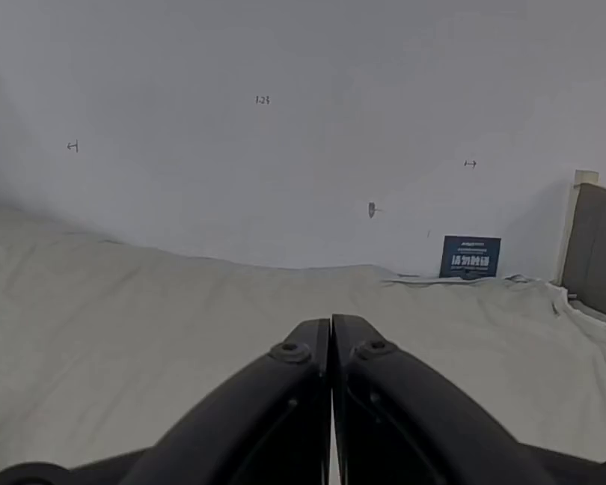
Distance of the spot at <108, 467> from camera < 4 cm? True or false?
False.

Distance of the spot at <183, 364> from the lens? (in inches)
It's about 27.6 in away.

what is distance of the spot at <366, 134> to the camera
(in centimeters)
Close to 114.3 cm.

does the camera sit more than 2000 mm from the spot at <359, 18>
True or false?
False.

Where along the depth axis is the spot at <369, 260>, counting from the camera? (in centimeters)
124.6 cm, roughly.

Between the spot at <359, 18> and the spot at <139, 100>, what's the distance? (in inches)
Straight line: 27.7 in.

